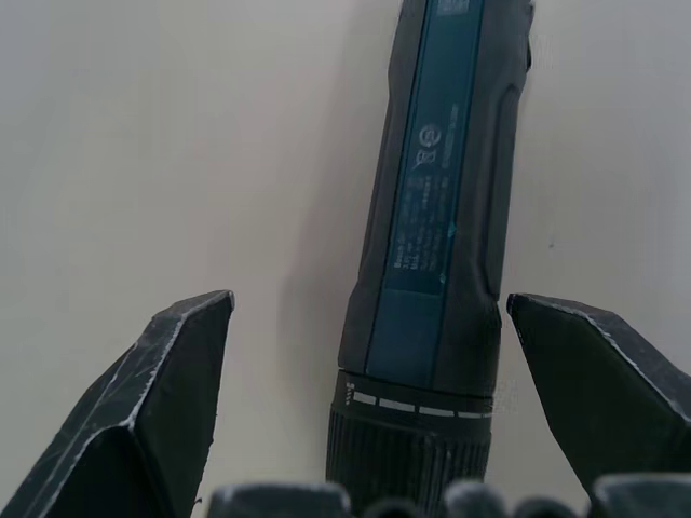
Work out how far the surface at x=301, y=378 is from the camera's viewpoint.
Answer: 113 mm.
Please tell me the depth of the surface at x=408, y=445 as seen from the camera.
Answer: 87 mm.
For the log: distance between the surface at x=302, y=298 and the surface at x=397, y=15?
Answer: 98 mm.
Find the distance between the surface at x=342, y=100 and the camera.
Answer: 133 mm.
